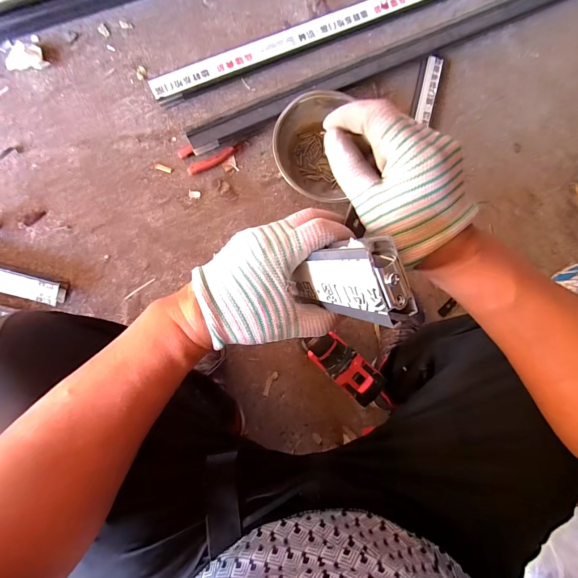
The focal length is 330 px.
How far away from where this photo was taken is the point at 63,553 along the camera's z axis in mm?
243

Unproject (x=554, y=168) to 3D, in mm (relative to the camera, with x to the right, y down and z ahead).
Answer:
(669, -302, 789)

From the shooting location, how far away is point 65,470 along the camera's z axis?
23.0cm

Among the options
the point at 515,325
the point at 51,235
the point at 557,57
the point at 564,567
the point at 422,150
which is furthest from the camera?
the point at 557,57

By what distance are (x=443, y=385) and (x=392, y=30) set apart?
2.707 ft

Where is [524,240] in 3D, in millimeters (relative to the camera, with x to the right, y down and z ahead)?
(585, -122, 786)

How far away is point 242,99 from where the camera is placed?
728 mm

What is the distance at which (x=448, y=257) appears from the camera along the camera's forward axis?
24.0 centimetres

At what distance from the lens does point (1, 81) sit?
0.68 metres

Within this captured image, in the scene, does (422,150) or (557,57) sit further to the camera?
(557,57)

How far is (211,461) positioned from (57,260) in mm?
573

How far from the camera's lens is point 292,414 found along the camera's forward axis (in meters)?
0.74

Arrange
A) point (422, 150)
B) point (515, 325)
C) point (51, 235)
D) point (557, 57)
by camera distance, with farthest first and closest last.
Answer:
point (557, 57) > point (51, 235) > point (515, 325) > point (422, 150)

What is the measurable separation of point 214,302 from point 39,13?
2.678 ft

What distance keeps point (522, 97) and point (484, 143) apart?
0.17m

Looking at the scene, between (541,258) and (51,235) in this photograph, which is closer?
(51,235)

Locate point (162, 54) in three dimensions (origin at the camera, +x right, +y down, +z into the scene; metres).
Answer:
(-0.274, -0.510, 0.716)

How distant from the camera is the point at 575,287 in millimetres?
694

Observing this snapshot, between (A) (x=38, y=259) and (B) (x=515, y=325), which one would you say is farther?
(A) (x=38, y=259)

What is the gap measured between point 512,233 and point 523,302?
696mm

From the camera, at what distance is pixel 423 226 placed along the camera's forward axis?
229mm

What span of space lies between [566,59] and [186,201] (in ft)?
3.24

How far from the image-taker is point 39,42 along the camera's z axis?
0.68 meters
